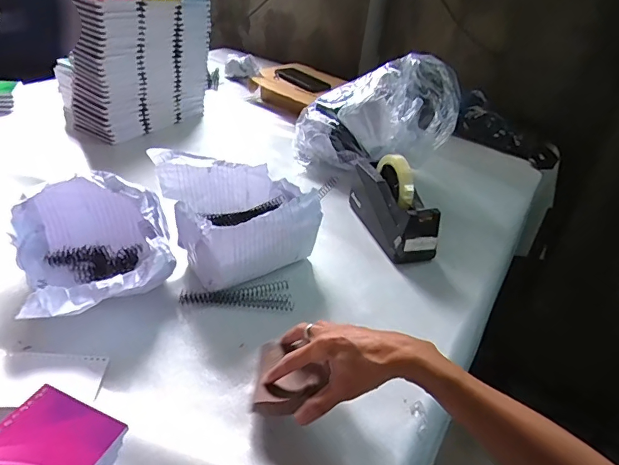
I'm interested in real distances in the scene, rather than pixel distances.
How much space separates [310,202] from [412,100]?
1.162ft

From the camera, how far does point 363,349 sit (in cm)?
40.1

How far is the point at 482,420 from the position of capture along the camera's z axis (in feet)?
1.238

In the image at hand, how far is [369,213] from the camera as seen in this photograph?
0.794 m

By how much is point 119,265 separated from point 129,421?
25.6 centimetres

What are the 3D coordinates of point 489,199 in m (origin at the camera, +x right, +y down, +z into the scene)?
(0.367, -0.068, 0.908)

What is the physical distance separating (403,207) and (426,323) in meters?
0.194

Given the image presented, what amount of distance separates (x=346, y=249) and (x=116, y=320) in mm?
365

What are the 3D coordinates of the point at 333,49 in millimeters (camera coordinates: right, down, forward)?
(90, -698, 1699)

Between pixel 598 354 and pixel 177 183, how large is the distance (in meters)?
1.422

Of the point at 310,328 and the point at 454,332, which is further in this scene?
the point at 454,332

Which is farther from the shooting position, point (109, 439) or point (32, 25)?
point (32, 25)

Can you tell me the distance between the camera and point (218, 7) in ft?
6.297

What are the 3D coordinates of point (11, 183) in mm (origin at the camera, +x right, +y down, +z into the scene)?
(-536, -89, 801)

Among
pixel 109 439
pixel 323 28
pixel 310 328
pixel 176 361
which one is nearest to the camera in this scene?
pixel 109 439

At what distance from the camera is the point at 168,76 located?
105.3 cm

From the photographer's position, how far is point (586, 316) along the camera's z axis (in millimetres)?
1337

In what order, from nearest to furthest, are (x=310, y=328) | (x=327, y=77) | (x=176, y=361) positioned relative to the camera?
1. (x=310, y=328)
2. (x=176, y=361)
3. (x=327, y=77)

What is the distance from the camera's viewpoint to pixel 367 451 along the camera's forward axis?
0.449 m

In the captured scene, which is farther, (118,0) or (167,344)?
(118,0)

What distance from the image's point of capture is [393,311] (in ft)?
2.104

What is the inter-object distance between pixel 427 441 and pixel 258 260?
30.0cm

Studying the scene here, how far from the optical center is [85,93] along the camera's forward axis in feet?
3.151
